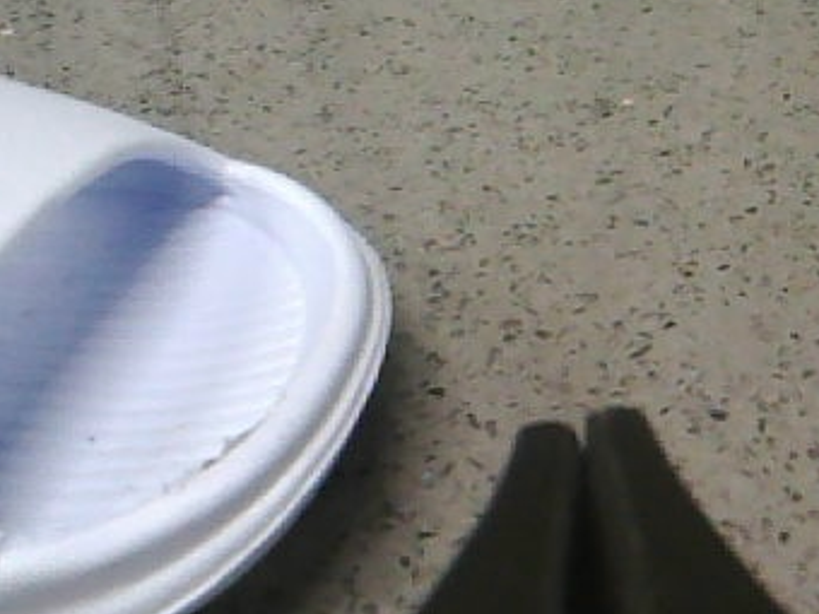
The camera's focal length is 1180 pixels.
[INFO] the slipper seen at column 44, row 400 approach depth from fingertips (cm): 4.3
[INFO] end effector lateral offset to the slipper seen at column 44, row 400 (cm): 7.3 to the left
